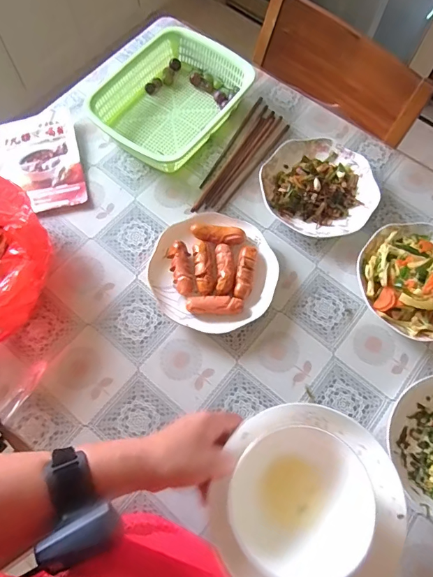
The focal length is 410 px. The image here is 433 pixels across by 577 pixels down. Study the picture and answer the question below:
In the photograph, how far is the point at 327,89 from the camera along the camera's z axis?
0.891m

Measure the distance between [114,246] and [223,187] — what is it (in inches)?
8.79

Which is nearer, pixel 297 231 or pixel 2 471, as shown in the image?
pixel 2 471

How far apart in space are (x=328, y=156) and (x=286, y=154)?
0.078 metres

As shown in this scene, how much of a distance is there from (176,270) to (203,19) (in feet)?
6.663

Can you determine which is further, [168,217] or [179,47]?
[179,47]

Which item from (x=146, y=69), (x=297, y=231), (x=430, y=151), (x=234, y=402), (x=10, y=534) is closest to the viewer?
(x=10, y=534)

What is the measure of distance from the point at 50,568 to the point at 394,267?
23.37 inches

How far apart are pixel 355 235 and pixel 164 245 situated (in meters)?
0.328

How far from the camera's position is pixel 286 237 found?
71.9cm

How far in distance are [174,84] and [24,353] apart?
0.587 metres

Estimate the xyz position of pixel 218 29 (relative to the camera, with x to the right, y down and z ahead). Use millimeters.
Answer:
(13, -1375, 2175)

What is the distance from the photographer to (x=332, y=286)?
68.5cm

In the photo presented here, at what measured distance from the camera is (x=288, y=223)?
2.316 ft

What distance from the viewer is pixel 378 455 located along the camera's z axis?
45.2 cm

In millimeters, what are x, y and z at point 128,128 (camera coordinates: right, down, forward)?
(-167, -304, 776)

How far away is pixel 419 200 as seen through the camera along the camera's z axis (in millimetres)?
755

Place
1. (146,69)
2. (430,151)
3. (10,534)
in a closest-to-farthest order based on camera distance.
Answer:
(10,534) < (146,69) < (430,151)

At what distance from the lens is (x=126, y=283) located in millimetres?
671

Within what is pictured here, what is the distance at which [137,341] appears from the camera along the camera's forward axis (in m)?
0.635

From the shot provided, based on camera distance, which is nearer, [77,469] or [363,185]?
[77,469]

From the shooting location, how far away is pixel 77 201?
71.7 centimetres

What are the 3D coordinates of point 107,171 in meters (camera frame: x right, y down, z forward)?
(-0.201, -0.215, 0.751)
